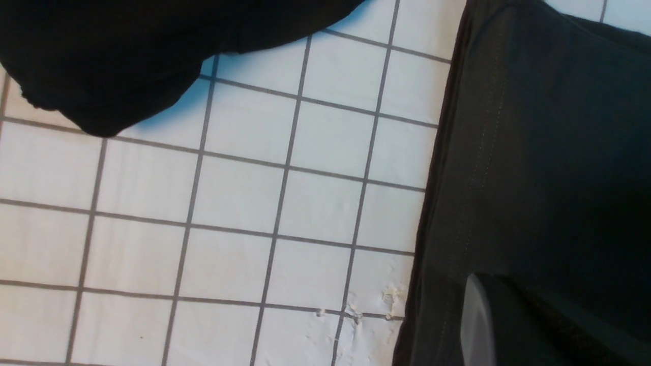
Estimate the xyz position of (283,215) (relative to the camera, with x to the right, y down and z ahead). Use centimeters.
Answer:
(-2.5, 1.5, 26.0)

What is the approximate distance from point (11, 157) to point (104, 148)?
0.138 feet

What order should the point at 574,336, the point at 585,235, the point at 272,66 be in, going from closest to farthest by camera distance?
the point at 574,336 < the point at 272,66 < the point at 585,235

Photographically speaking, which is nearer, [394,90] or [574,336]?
[574,336]

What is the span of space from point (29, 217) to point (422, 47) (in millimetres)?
231

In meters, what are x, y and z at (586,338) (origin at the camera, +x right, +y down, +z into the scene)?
(0.048, 0.028, 0.086)

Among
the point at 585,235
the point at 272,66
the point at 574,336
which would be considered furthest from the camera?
the point at 585,235

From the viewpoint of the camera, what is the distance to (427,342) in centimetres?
26.2

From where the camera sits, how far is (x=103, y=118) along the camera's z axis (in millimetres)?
206

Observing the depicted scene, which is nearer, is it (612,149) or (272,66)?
(272,66)

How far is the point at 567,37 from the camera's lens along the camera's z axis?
27.9 centimetres

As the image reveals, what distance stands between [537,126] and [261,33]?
170 millimetres

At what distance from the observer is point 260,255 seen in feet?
0.847

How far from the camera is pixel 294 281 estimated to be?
0.866 feet

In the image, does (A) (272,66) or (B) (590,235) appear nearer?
(A) (272,66)

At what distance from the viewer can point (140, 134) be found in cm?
23.9

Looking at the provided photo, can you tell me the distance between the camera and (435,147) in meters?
0.276

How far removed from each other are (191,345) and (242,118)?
0.417 ft

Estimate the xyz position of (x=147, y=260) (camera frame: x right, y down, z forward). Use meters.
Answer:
(-0.095, 0.038, 0.243)

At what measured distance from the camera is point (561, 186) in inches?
11.32

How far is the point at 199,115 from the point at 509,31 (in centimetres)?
17.8

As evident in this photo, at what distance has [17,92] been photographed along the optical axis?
0.734 ft

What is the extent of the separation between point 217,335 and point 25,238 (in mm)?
109
